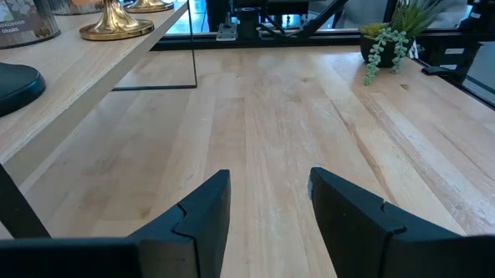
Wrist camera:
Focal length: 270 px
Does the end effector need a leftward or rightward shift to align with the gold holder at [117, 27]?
left
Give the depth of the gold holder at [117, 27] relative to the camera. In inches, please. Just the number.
9.4
